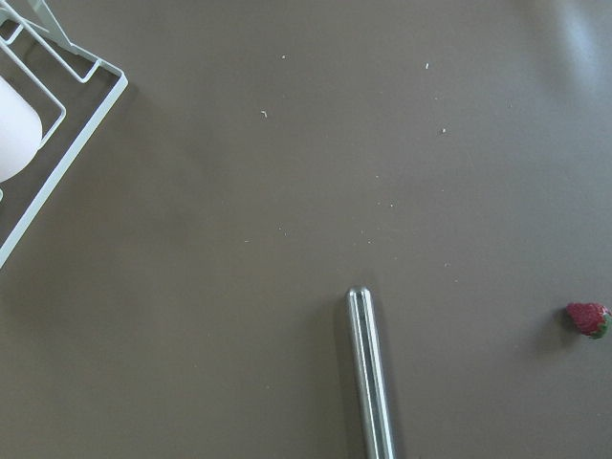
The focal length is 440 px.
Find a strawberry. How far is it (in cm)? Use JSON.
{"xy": [591, 317], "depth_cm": 39.2}
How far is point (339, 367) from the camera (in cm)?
38.0
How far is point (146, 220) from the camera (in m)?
0.385
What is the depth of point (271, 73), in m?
0.430
